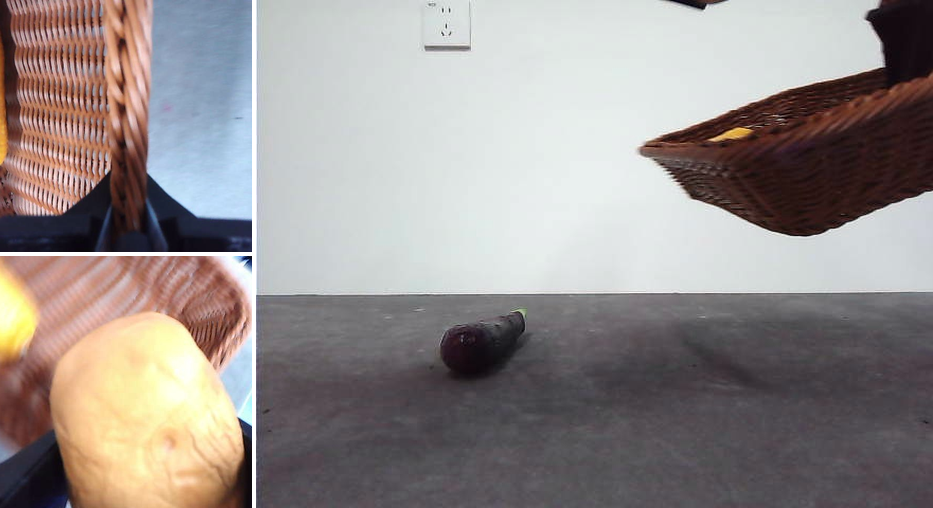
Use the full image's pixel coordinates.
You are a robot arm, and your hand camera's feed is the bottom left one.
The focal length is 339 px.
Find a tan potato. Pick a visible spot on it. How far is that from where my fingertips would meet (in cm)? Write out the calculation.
Where the fingertips would meet: pixel (153, 426), depth ≈ 13.3 cm
Tan potato: pixel (148, 432), depth ≈ 10.8 cm
Forward = object depth - fingertip depth = 10.8 - 13.3 = -2.5 cm
Right of the fingertips ≈ -0.2 cm
Down from the fingertips ≈ -0.3 cm
Straight-line distance = √(forward² + right² + down²) = √((-2.5)² + (-0.2)² + (-0.3)²) = 2.5 cm
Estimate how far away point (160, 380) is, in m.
0.107
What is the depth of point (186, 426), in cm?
10.9
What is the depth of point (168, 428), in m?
0.108
